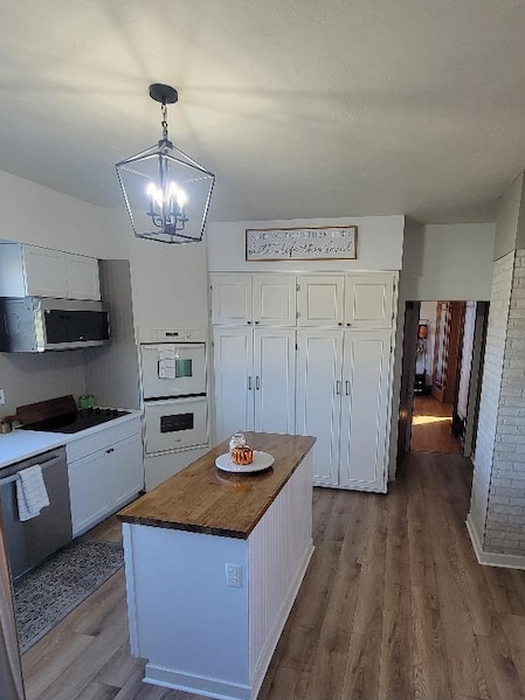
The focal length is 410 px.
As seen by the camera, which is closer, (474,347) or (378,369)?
(378,369)

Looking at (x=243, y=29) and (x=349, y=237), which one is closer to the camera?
(x=243, y=29)

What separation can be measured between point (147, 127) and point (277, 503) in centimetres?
204

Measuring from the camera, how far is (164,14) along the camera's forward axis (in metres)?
1.46

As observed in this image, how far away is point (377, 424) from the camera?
3.84m

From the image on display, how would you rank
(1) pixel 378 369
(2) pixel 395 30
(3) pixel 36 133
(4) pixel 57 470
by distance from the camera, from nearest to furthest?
(2) pixel 395 30 < (3) pixel 36 133 < (4) pixel 57 470 < (1) pixel 378 369

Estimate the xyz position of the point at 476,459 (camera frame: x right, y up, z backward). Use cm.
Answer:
(186, -96, -325)

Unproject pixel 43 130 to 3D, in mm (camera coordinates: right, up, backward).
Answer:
(-1121, 1128, -2424)

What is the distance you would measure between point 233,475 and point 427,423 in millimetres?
5481

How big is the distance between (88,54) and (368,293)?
273 cm

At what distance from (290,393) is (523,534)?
2.35 meters

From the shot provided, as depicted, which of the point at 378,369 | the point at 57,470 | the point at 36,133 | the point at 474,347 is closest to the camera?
the point at 36,133

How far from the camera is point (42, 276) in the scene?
3.39m

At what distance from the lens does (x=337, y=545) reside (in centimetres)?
302

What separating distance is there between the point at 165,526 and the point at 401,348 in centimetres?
320

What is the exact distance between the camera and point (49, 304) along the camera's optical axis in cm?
341

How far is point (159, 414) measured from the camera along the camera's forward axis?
4.03 meters

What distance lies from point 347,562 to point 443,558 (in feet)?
2.41

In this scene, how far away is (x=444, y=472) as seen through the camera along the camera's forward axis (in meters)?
4.45

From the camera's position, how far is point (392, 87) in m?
1.75

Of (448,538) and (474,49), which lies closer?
(474,49)

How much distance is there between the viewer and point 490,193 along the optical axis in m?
3.04

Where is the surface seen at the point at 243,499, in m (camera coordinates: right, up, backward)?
(-0.08, -0.71, -1.85)
